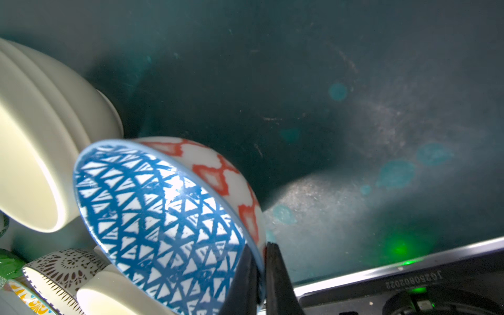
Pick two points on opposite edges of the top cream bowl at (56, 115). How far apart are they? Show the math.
Actual size ≈ 8.7 cm
Edges: (61, 63), (61, 227)
Apparent size = 227 - 63 = 164 px
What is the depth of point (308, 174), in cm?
11.9
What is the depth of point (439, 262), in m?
0.11
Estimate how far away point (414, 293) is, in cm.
11.9
